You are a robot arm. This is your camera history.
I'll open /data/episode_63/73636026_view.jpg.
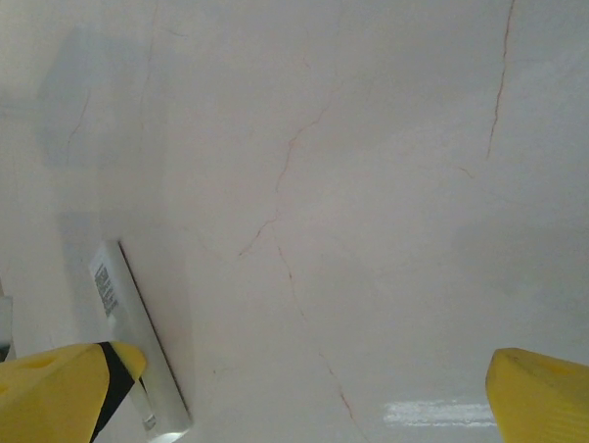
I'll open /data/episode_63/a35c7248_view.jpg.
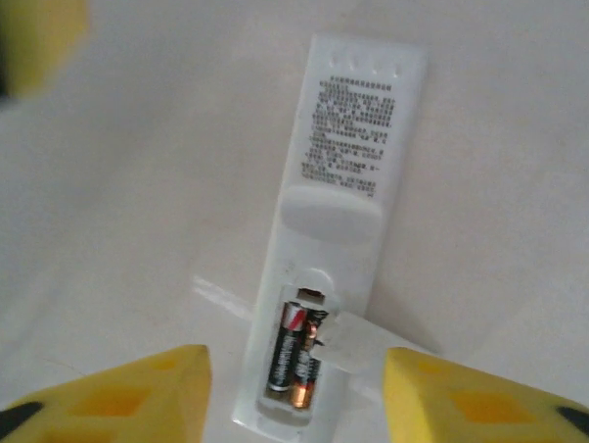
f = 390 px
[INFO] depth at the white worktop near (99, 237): 20.0cm
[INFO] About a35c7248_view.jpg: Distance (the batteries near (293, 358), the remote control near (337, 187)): 7.7cm
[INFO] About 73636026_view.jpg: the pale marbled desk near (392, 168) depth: 17.9cm
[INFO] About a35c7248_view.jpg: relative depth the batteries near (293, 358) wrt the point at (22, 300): -4.6cm
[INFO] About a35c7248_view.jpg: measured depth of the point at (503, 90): 15.9cm
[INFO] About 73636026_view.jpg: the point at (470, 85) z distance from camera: 15.4cm
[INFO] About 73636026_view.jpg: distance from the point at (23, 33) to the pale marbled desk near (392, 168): 53.3cm
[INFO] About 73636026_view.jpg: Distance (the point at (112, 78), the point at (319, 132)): 23.8cm
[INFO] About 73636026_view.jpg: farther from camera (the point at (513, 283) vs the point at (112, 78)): the point at (112, 78)
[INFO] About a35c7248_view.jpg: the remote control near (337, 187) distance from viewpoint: 15.7cm
